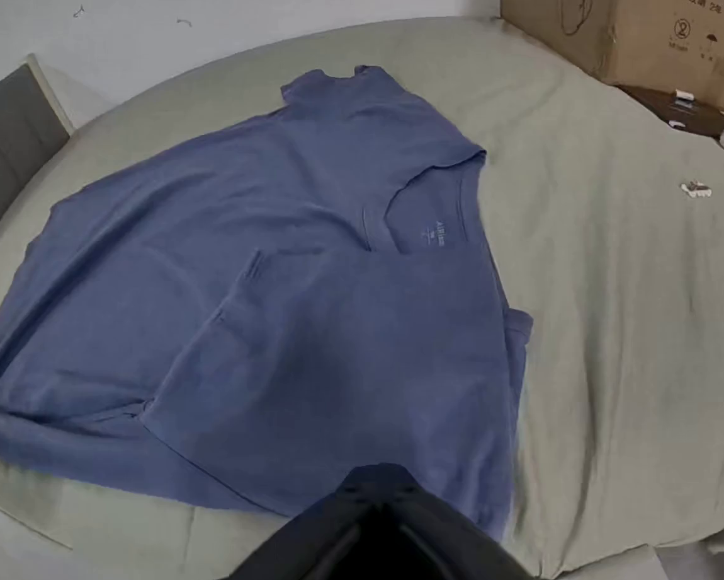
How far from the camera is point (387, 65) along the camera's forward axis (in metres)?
0.548

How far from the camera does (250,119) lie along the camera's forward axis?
1.550 ft

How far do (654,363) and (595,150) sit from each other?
10.10 inches

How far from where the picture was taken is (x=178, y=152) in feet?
1.539

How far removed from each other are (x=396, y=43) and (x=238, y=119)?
399 millimetres

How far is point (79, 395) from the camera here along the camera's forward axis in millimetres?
217

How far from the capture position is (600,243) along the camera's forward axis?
23.8cm

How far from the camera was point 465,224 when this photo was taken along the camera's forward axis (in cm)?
26.9

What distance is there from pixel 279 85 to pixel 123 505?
0.645 metres

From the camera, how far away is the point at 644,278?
0.696 feet

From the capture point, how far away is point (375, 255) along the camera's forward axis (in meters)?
0.253

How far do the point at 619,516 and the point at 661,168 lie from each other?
0.363m

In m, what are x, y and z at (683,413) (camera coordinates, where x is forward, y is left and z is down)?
(0.149, -0.195, 0.070)

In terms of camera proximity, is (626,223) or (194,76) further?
(194,76)

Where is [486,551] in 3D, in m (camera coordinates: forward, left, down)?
(0.058, -0.026, 0.054)

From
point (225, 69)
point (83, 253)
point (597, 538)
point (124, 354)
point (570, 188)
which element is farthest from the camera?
point (225, 69)

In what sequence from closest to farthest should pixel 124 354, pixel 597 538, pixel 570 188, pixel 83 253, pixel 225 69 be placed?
1. pixel 597 538
2. pixel 124 354
3. pixel 570 188
4. pixel 83 253
5. pixel 225 69

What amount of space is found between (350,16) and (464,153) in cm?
86.5

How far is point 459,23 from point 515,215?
821 mm

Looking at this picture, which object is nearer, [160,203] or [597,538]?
[597,538]

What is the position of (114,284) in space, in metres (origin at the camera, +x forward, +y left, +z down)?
(0.303, 0.246, -0.010)

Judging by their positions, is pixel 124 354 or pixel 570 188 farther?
pixel 570 188

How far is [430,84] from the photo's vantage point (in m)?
0.465
